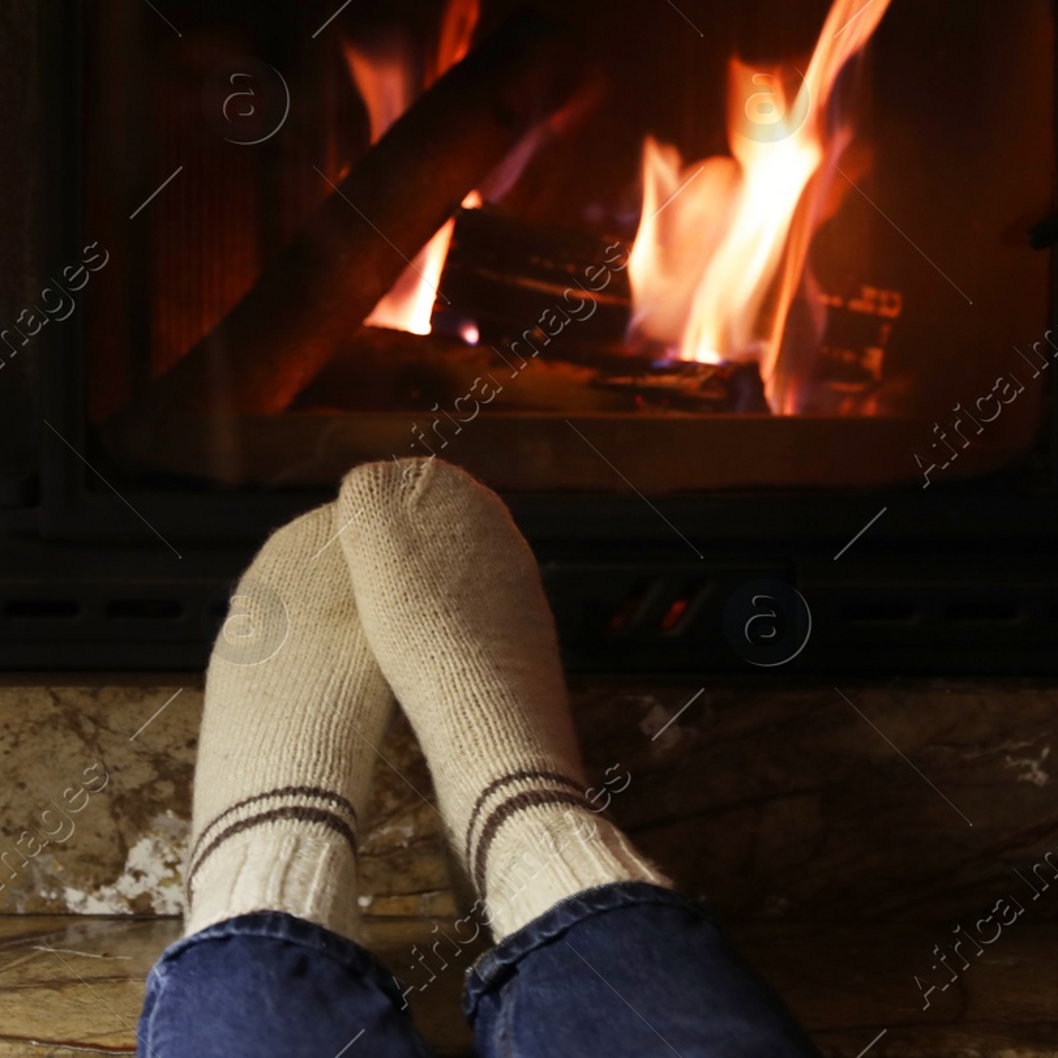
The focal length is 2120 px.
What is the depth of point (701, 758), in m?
1.141
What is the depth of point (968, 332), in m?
1.196
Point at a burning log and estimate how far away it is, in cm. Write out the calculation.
Pixel: (360, 236)
Endpoints: (140, 458), (561, 31)
Span in pixels = √((561 − 140)² + (458 − 31)²) = 600 px
Physical span ≈ 33.8 cm
Depth = focal length × physical span ÷ span in pixels = 2120 × 33.8 ÷ 600 = 119.4 cm
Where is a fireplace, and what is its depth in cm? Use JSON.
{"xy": [589, 181], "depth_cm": 120.0}
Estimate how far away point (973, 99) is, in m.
1.186
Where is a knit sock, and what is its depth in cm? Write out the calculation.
Pixel: (478, 685)
Endpoints: (394, 463), (561, 898)
Span in pixels = √((561 − 394)² + (898 − 463)²) = 466 px
Physical span ≈ 24.1 cm
Depth = focal length × physical span ÷ span in pixels = 2120 × 24.1 ÷ 466 = 109.6 cm
